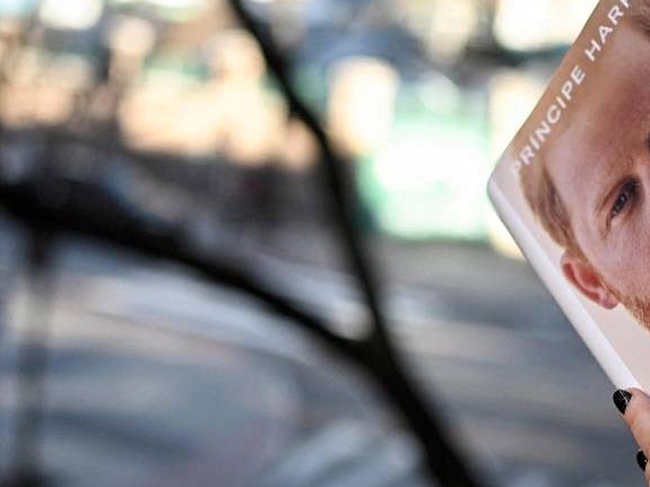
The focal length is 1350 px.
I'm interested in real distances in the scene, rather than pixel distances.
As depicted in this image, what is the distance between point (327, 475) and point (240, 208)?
727 inches

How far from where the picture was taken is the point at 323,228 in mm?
37728

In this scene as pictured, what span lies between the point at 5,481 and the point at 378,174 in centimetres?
2028

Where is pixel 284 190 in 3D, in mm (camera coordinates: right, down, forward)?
(-1122, -1481, 38059)

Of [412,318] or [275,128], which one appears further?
[275,128]

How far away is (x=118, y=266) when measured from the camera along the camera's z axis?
107 feet

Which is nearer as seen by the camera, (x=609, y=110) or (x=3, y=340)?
(x=609, y=110)

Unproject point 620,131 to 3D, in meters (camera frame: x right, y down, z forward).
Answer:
(0.40, -0.15, 1.81)

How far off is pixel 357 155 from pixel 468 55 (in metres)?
4.05

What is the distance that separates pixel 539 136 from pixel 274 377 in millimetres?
23192

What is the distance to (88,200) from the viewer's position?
34.1m

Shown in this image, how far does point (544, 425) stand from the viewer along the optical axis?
2188 cm

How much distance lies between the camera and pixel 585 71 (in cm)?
189

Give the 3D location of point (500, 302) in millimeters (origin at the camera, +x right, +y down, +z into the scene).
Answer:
(3975, 1330, 30366)

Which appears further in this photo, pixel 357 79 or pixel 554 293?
pixel 357 79

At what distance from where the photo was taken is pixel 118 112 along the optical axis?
4044cm

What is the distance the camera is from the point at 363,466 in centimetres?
2018

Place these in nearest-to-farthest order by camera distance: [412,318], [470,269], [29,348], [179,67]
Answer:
[29,348]
[412,318]
[470,269]
[179,67]

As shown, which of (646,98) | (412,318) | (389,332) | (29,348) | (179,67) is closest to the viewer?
(646,98)

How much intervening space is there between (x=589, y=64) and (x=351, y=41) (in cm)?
3637

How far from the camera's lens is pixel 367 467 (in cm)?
2014

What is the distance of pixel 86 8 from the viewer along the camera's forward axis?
151ft

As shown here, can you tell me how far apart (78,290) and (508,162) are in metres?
28.8
